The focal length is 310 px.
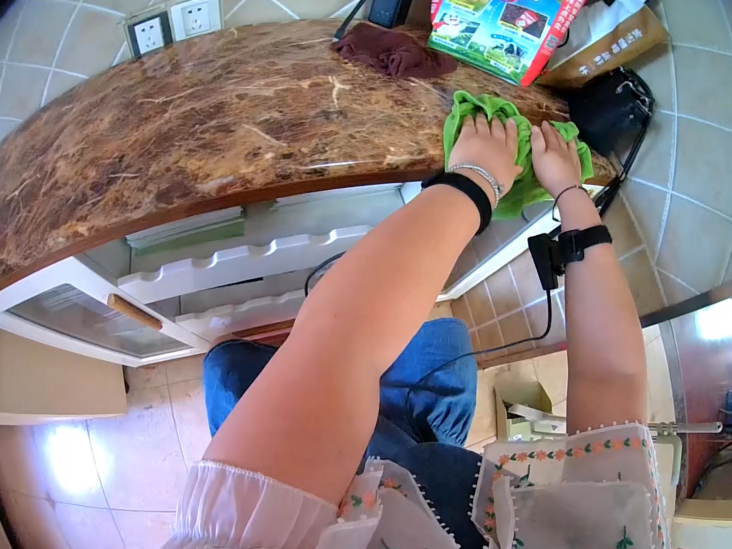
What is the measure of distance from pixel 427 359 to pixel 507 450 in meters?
0.361

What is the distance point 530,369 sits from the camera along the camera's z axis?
1.203m

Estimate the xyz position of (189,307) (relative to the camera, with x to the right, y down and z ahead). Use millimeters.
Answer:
(-420, 67, 653)

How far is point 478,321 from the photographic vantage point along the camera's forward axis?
107.3 cm

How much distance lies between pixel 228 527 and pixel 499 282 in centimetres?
96.4

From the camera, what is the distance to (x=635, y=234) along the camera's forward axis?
0.441m

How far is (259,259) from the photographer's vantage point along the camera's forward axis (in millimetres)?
443

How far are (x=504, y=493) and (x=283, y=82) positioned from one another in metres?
0.496

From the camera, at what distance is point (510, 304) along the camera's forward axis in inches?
35.35

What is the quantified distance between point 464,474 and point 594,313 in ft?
0.667

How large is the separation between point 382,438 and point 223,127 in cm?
47.2

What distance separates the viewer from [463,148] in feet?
0.997

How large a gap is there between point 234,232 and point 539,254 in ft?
1.496

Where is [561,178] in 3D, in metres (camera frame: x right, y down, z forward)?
(0.233, -0.124, 0.311)

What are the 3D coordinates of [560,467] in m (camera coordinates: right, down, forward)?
(0.168, 0.163, 0.191)

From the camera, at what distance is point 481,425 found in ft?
3.438

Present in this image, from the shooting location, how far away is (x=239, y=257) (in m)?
0.428

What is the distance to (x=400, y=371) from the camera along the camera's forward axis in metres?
0.592
